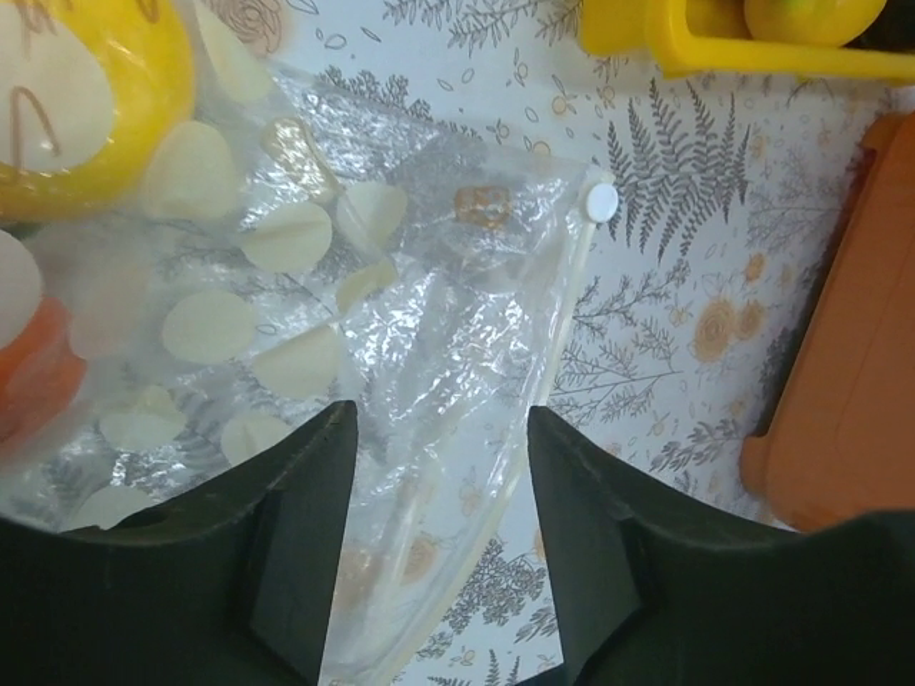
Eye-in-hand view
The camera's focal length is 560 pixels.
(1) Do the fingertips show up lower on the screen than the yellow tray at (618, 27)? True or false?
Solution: True
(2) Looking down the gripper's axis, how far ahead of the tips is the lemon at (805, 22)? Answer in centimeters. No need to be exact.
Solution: 22 cm
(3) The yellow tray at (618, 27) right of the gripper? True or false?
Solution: True
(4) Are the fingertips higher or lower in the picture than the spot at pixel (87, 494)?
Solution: Higher
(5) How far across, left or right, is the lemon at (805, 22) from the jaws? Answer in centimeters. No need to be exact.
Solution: 18 cm to the right
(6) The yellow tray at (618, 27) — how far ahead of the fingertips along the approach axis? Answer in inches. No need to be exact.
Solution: 7 in
